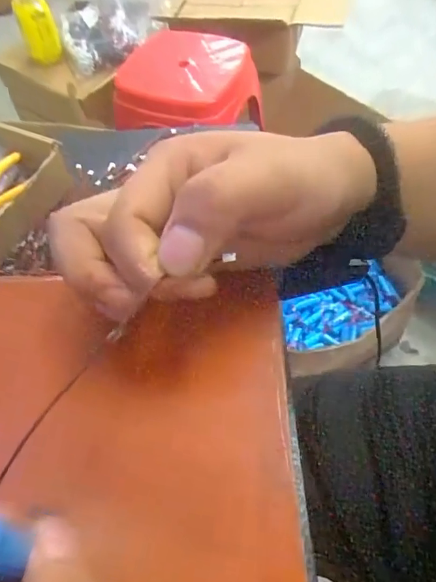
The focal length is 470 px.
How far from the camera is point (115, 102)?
3.202 ft

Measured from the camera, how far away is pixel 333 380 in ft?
1.488

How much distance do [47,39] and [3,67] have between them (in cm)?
16.1

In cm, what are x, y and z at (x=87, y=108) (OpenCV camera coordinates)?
(-30.0, -42.0, 106.5)

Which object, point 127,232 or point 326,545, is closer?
point 127,232

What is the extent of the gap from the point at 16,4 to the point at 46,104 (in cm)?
22.9

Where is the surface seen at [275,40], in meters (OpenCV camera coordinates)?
(0.138, -0.606, 1.130)

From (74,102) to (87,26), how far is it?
23.8 centimetres

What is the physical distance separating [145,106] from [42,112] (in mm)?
417

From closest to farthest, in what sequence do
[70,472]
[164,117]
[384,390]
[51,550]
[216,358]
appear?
[51,550]
[70,472]
[216,358]
[384,390]
[164,117]

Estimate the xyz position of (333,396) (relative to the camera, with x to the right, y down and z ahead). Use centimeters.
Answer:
(10.9, 9.9, 44.9)

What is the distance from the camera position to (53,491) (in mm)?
181

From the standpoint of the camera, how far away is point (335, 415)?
0.445 metres

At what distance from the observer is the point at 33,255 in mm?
387

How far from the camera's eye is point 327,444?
17.34 inches

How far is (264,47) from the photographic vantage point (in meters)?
1.138

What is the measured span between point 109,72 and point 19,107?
1.117 feet

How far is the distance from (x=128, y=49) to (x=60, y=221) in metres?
1.102

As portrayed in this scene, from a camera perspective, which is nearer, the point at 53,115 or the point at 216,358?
the point at 216,358

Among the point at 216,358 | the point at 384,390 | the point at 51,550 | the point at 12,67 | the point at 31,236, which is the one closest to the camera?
the point at 51,550

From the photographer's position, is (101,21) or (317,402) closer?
(317,402)

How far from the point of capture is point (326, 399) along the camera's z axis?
45.0 cm

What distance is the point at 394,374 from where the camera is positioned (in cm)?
44.4
